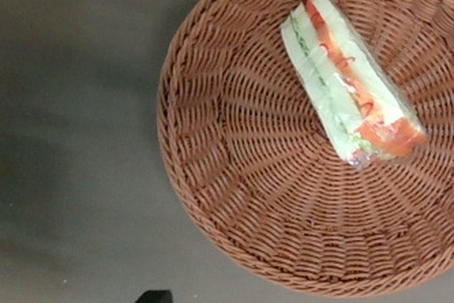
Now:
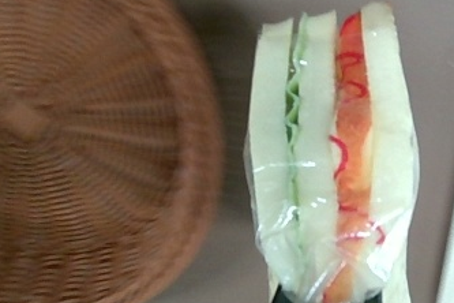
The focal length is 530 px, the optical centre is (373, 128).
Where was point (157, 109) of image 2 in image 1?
[453, 126]
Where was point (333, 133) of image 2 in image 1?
out of view
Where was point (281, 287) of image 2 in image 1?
on the gripper
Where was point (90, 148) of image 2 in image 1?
hidden
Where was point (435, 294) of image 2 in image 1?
out of view
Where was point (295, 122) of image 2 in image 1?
out of view
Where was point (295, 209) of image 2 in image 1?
out of view
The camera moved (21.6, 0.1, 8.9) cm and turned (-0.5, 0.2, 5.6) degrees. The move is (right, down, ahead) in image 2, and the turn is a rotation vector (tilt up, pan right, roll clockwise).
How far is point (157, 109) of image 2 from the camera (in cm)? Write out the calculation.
Same point in image 1: (453, 126)
Lens distortion: small
Corrected for the turn = (453, 126) rotated by (0.5, -0.2, -5.6) degrees = (450, 114)
Parallax in x = 450 - 157 = 293 px
Pixels from centre = 450 - 373 = 77 px
Depth = (focal length * move right - pixels from centre * move ahead) / parallax = (530 * 21.6 - 77 * 8.9) / 293 = (11448 - 685.3) / 293 = 10762.7 / 293 = 36.7 cm
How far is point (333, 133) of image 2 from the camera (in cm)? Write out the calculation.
Same point in image 1: out of view, so can't triangulate
Depth by eye: about 13.5 cm
